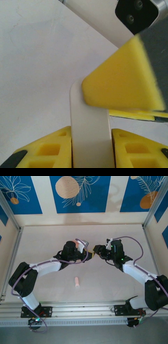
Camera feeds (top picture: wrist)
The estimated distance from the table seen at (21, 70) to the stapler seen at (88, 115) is 11.0 inches.
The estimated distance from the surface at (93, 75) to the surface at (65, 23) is 19.4 inches.
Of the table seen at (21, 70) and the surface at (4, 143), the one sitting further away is the table seen at (21, 70).
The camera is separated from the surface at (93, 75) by 2.8 inches.
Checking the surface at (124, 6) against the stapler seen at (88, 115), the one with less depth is the stapler seen at (88, 115).
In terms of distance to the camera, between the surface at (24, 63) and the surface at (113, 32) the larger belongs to the surface at (113, 32).
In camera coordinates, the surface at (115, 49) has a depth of 21.6 inches.
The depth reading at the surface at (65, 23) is 20.0 inches.
